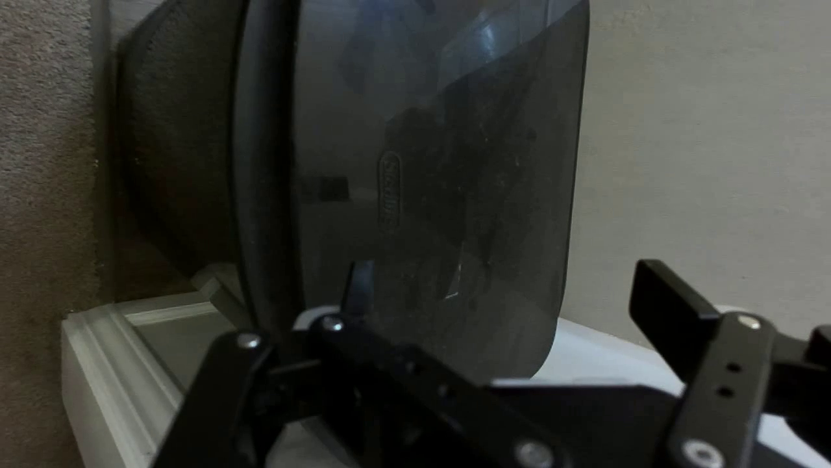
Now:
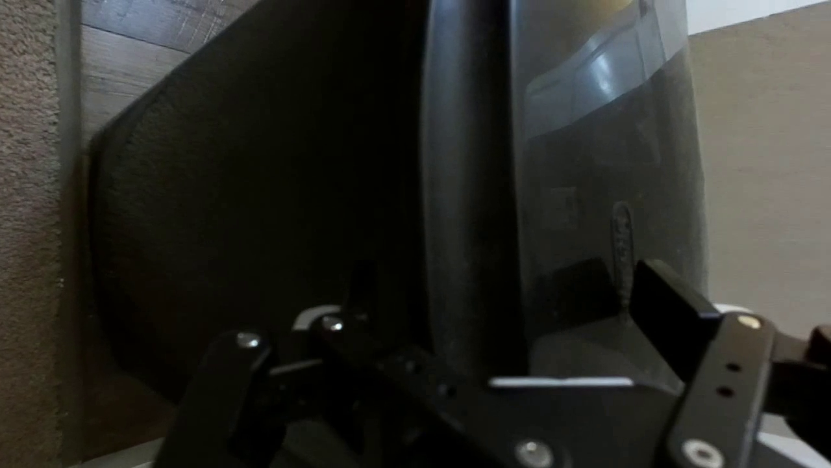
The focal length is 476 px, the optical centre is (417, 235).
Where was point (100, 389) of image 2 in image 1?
[128, 250]
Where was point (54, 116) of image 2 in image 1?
[87, 21]
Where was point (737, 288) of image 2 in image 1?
[673, 232]
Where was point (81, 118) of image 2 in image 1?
[109, 24]
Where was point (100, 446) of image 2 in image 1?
[128, 293]
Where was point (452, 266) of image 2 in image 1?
[251, 186]
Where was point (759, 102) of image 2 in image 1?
[729, 58]
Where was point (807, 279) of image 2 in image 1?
[731, 232]
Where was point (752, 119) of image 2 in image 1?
[719, 74]
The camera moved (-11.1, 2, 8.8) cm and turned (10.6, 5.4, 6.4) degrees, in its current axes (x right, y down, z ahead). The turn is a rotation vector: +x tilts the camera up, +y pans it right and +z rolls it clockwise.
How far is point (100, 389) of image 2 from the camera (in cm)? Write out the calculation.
In image 1: (128, 250)
Lens distortion: small
Corrected for the turn = (128, 250) rotated by (-10.6, -5.4, -6.4) degrees = (61, 382)
Shift in x = 61 − 100 = -39 px
Pixels from centre = 61 − 417 = -356 px
Depth = (focal length × move right − pixels from centre × move ahead) / shift = (476 × (-11.1) − (-356) × 8.8) / (-39) = (-5283.6 − (-3132.8)) / (-39) = -2150.8 / (-39) = 55.1 cm
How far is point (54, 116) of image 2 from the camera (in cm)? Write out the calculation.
In image 1: (87, 21)
Lens distortion: small
Corrected for the turn = (87, 21) rotated by (-10.6, -5.4, -6.4) degrees = (20, 148)
Shift in x = 20 − 54 = -34 px
Pixels from centre = 20 − 417 = -397 px
Depth = (focal length × move right − pixels from centre × move ahead) / shift = (476 × (-11.1) − (-397) × 8.8) / (-34) = (-5283.6 − (-3493.6)) / (-34) = -1790 / (-34) = 52.6 cm
